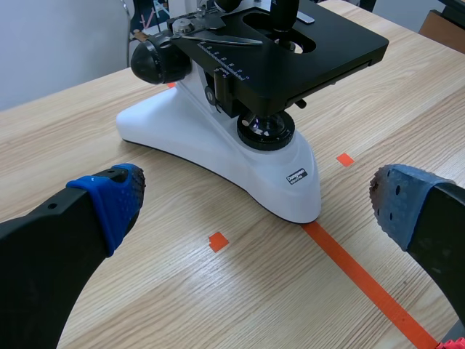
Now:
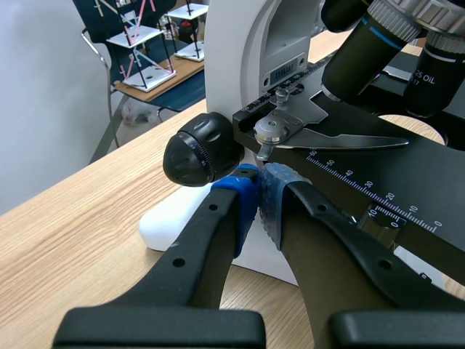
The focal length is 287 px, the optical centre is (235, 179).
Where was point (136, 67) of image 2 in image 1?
[154, 19]
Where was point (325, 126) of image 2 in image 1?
[219, 31]
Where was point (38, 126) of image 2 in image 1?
[60, 61]
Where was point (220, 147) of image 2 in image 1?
[170, 54]
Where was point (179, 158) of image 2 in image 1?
[140, 56]
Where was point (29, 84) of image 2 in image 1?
[56, 20]
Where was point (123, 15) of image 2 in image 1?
out of view
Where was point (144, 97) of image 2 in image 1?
hidden
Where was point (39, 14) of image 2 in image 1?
out of view
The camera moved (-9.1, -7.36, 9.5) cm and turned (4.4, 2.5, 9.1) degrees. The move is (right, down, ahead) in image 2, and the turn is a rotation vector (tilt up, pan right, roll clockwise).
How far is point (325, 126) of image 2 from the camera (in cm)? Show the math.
Same point in image 1: (219, 31)
Lens distortion: small
Without the rotation = (219, 31) rotated by (-4.4, -2.5, -9.1) degrees = (186, 62)
Disparity in x = 186 - 325 = -139 px
Pixels from centre = 186 - 235 = -49 px
Depth = (focal length * move right - pixels from centre * move ahead) / disparity = (287 * (-9.1) - (-49) * 9.5) / (-139) = (-2611.7 - (-465.5)) / (-139) = -2146.2 / (-139) = 15.4 cm
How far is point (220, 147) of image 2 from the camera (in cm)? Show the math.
Same point in image 1: (170, 54)
Lens distortion: small
Without the rotation = (170, 54) rotated by (-4.4, -2.5, -9.1) degrees = (142, 90)
Disparity in x = 142 - 220 = -78 px
Pixels from centre = 142 - 235 = -93 px
Depth = (focal length * move right - pixels from centre * move ahead) / disparity = (287 * (-9.1) - (-93) * 9.5) / (-78) = (-2611.7 - (-883.5)) / (-78) = -1728.2 / (-78) = 22.2 cm
